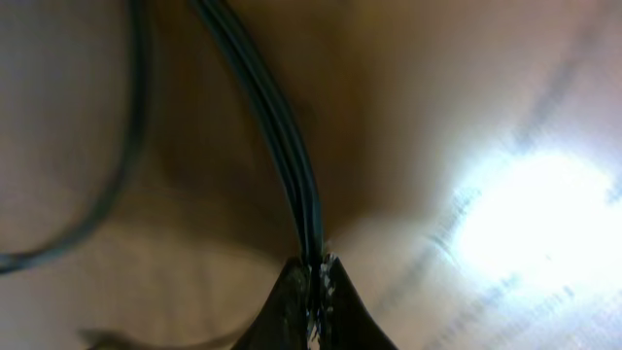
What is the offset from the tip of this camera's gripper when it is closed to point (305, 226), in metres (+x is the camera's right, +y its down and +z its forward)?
(-0.001, -0.019, 0.002)

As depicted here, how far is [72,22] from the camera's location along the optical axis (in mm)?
89

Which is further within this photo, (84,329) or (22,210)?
(84,329)

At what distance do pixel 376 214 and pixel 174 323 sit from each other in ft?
0.326

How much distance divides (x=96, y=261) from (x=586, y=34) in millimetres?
170

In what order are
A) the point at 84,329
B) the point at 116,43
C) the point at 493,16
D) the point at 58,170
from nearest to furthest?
the point at 493,16 < the point at 116,43 < the point at 58,170 < the point at 84,329

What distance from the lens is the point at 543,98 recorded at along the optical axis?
7.3cm

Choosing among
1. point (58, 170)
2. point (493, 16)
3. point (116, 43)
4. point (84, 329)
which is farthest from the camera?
point (84, 329)

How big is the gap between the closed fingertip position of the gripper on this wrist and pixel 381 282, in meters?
0.025

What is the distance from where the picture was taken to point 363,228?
9.6 centimetres

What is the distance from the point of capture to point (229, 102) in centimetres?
8.9

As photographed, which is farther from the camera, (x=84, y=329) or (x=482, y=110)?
(x=84, y=329)

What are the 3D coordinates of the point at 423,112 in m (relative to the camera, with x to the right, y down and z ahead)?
(0.029, -0.016, 0.080)

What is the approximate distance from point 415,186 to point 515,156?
25 millimetres

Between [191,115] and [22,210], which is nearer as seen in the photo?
[191,115]

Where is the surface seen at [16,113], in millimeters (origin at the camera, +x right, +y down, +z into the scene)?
(-99, -21, 106)

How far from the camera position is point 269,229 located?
10.3 centimetres

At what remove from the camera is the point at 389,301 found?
0.105 meters

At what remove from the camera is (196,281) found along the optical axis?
0.391ft

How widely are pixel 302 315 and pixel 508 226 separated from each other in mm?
62

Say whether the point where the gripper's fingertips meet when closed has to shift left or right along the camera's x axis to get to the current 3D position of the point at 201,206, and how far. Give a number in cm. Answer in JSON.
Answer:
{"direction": "left", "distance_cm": 3.5}

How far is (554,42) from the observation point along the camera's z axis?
0.069m

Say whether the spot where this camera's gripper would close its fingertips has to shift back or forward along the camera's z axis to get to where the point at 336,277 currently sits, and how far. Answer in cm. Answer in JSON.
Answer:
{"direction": "back", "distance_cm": 1.8}

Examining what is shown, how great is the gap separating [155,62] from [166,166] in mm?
32

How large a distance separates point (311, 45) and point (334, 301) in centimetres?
6.1

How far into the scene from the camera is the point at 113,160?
0.105 meters

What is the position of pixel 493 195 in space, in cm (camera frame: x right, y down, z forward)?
(5.0, 0.6, 8.4)
